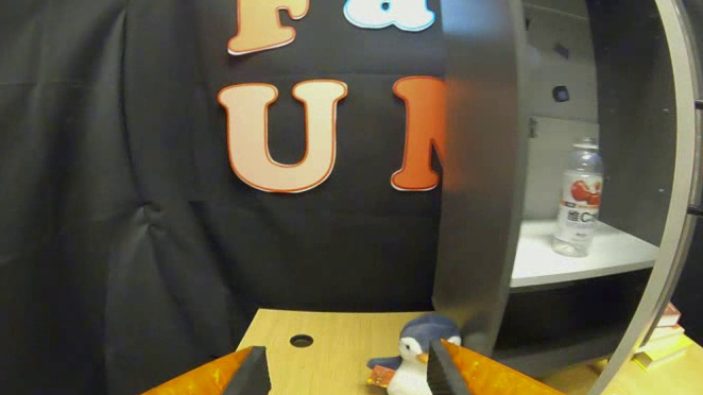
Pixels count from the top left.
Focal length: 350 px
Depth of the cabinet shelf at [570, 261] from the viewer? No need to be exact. approx. 43 centimetres
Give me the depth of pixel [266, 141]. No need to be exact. approx. 82 centimetres
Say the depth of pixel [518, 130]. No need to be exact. approx. 33 centimetres
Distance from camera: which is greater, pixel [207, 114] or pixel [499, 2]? pixel [207, 114]
